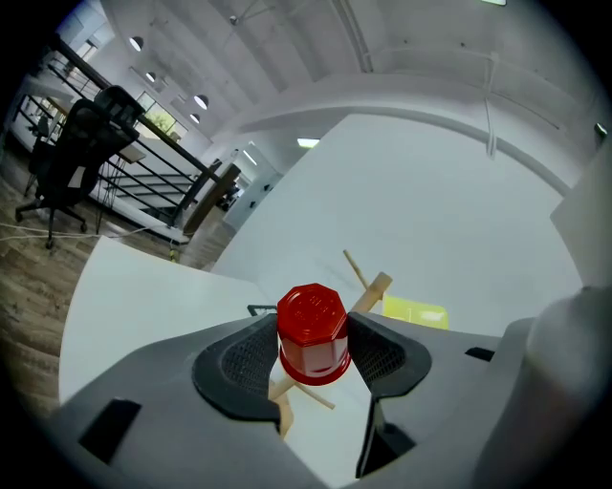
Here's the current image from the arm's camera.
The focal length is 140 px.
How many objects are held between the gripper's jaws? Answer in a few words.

Just one

How far away from the viewer does the point at 354,224 sit in cm? A rough figure will do.

57 cm

Guess how far the point at 336,287 is from the lens. Answer in cm. A rough figure will do.

51 cm

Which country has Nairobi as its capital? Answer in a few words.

Kenya

Find the real distance, not the image one, between the red cup at 313,333 and the point at 357,128. Answer in cm. A rough figure will do.

118 cm

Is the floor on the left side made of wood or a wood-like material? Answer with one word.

Yes

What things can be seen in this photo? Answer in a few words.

Gripper, red cup, wooden rack, yellow object, white table, black chair, railing

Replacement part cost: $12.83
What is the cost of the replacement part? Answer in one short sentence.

The replacement part costs $12.83.

How far does the camera sit from the red cup at 313,333 in cm? A rough figure will do.

8 cm

